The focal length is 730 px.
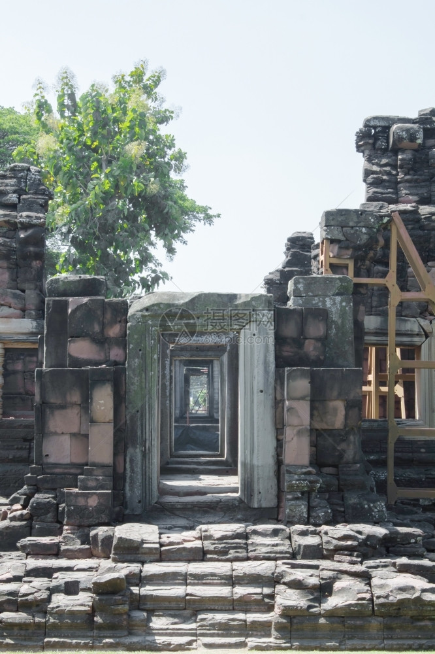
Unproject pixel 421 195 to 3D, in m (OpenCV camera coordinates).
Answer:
(3.30, -2.12, 11.85)

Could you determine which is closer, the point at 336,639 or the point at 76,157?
the point at 336,639

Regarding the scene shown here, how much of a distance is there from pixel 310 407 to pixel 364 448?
2976mm

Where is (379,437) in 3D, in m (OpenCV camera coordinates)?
(2.27, 1.55, 10.29)

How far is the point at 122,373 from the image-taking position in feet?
24.9

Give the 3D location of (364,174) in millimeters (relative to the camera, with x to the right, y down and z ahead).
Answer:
(2413, -2499, 12062)

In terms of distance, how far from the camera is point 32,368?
1277 centimetres

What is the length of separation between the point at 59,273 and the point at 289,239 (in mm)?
6123

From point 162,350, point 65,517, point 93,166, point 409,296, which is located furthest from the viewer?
point 93,166

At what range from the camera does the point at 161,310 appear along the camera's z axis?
25.3 ft

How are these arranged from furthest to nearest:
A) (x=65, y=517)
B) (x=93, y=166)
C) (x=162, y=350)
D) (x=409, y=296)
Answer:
(x=93, y=166), (x=162, y=350), (x=409, y=296), (x=65, y=517)

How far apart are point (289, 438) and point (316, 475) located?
0.46m

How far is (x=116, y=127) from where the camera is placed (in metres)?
16.8

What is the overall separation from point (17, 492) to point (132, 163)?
9909 millimetres

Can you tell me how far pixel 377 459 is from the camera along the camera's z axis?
398 inches

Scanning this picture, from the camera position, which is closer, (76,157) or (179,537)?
(179,537)

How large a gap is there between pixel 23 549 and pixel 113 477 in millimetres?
1118

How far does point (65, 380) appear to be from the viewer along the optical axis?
749cm

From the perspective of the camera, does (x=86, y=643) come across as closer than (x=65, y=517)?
Yes

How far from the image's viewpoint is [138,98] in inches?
690

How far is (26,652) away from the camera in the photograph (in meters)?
5.74

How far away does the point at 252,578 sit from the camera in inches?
250

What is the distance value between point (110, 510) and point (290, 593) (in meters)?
2.05
